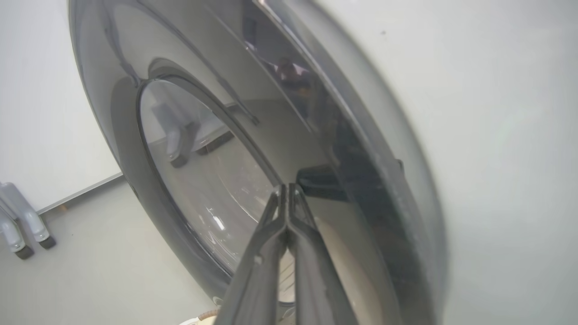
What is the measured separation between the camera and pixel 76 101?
85.2 centimetres

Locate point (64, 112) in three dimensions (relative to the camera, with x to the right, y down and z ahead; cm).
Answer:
(-86.1, -18.6, 83.2)

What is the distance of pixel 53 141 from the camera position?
0.832m

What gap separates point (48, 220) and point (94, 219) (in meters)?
0.205

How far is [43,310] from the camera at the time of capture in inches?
23.71

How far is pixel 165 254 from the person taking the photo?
778 mm

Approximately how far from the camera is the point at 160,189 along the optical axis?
35.5 cm

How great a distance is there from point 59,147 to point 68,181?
0.157m

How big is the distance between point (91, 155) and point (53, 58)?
41.4 centimetres

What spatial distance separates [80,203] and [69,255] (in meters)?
0.333

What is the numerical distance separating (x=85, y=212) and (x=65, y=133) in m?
0.356

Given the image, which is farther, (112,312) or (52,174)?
(52,174)

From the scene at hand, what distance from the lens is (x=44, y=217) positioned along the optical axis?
0.931m

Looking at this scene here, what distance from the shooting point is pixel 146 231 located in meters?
0.874

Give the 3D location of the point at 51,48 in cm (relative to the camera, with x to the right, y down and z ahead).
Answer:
(-80.8, -38.5, 72.2)

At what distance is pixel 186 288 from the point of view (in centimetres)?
67.4

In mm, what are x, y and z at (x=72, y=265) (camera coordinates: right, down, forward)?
(-742, 364, 735)

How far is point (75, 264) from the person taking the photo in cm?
73.8

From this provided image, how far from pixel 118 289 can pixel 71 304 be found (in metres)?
0.131
